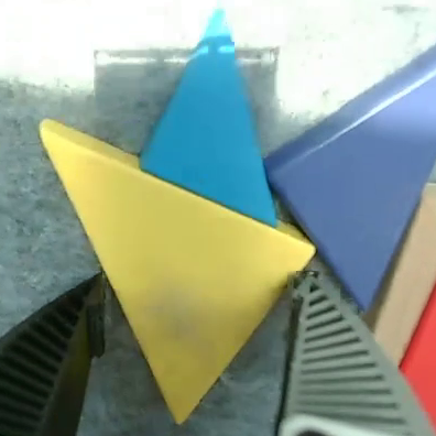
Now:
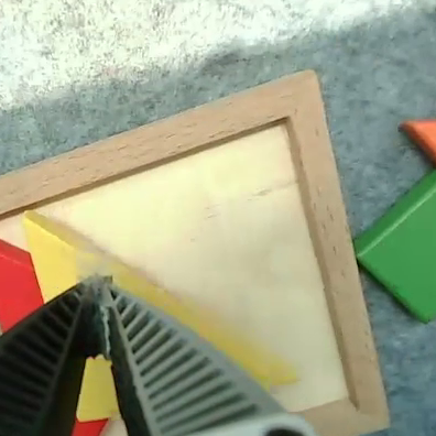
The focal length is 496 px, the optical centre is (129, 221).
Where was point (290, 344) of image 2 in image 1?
out of view
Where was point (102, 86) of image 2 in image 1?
out of view
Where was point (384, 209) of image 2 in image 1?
out of view
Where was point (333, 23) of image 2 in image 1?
out of view
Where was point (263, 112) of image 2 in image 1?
out of view
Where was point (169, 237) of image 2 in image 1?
out of view
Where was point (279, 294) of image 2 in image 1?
out of view
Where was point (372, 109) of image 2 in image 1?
out of view
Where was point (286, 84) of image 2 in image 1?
out of view
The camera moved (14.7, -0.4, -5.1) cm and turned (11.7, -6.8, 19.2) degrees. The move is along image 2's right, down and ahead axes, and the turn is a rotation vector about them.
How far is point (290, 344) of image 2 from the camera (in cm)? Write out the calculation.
Match in image 1: out of view, so can't triangulate
Depth: about 16.8 cm
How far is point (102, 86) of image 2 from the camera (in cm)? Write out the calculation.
Match in image 1: out of view, so can't triangulate
Depth: about 14.8 cm
